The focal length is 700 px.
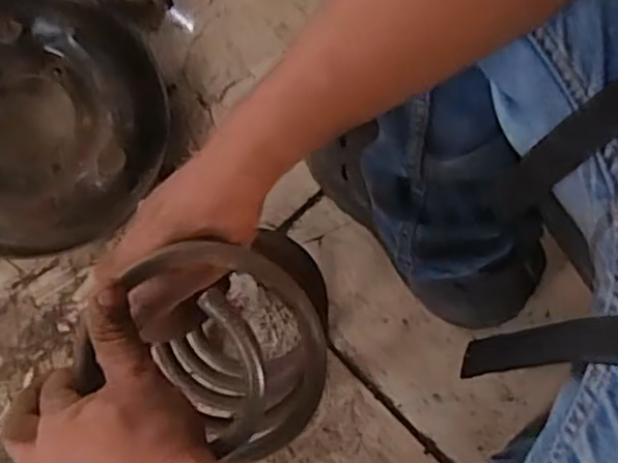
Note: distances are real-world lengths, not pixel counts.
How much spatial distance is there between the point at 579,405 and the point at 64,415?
9.87 inches

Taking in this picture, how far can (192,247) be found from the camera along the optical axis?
1.251 ft

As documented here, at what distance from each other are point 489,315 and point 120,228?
0.366 meters

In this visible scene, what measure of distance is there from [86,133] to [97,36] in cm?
9.9

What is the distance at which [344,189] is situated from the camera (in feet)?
2.161

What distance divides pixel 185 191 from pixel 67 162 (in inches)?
13.24

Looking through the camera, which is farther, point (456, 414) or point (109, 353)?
point (456, 414)

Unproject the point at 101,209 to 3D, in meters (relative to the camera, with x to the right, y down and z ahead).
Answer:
(-0.204, -0.021, 0.680)

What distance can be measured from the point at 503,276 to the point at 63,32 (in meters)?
0.486

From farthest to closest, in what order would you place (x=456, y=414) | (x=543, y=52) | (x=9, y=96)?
(x=9, y=96) > (x=456, y=414) > (x=543, y=52)

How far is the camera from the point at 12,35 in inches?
27.37

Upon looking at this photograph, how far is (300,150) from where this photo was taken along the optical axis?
0.377 metres

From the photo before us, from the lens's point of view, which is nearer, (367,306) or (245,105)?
(245,105)

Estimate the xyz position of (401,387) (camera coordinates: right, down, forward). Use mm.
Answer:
(86, 146, 656)

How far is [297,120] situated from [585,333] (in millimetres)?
180

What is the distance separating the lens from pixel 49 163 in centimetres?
68.6

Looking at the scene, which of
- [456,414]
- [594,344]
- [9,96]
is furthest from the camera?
[9,96]

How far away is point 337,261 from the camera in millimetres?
691

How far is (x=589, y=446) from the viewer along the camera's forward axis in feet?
1.050

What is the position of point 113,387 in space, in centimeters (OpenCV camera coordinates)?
(-9.8, 7.8, 34.5)

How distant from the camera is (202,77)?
2.455 feet

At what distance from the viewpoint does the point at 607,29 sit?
374 mm

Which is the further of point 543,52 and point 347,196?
point 347,196
